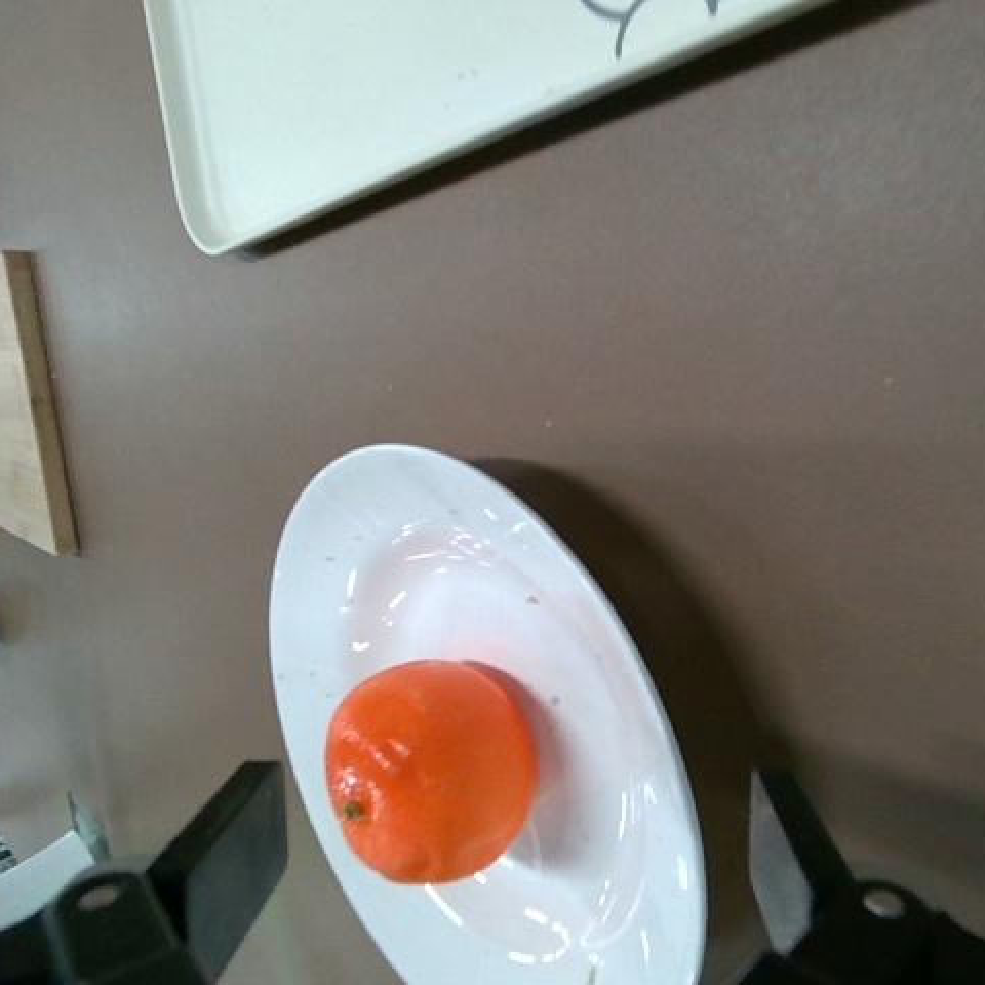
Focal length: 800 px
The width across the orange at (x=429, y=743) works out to 6.8 centimeters.
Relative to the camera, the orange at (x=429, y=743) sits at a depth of 25.1 centimeters.
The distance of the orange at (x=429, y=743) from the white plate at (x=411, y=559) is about 7.6 centimeters.
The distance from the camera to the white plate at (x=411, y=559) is 30.2 centimeters.
